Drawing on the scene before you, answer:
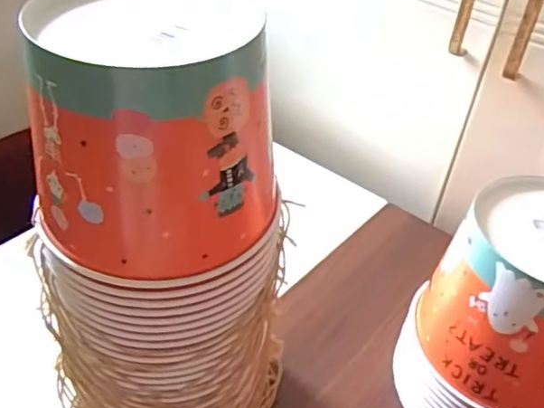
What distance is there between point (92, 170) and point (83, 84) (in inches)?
2.01

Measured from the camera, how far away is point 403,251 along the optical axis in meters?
0.698

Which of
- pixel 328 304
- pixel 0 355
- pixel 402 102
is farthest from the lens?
pixel 402 102

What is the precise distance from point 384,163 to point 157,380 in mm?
663

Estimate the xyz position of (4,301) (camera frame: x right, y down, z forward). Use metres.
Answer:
(-0.331, 0.121, 0.702)

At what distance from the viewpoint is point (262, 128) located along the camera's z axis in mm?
349

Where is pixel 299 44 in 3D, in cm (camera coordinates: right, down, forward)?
(4.6, -26.6, 96.1)

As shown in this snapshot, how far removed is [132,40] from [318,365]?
0.378 metres

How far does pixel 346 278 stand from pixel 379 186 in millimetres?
342

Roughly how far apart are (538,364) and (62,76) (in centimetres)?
37.6

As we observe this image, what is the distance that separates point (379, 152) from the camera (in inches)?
38.31

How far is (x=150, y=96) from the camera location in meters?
0.311

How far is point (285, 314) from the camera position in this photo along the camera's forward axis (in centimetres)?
61.5

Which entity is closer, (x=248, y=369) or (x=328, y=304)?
(x=248, y=369)

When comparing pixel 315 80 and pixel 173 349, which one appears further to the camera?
pixel 315 80

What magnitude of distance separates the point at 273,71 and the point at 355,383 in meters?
0.579

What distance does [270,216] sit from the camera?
15.43 inches

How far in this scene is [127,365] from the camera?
38.7 cm

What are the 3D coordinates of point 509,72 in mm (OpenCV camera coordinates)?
(251, -139, 613)

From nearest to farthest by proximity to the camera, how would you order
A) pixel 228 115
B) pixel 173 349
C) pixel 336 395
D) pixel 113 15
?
pixel 228 115 < pixel 113 15 < pixel 173 349 < pixel 336 395

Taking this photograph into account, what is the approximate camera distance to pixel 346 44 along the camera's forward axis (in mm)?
960

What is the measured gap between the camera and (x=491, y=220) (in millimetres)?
455

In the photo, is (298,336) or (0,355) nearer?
(298,336)
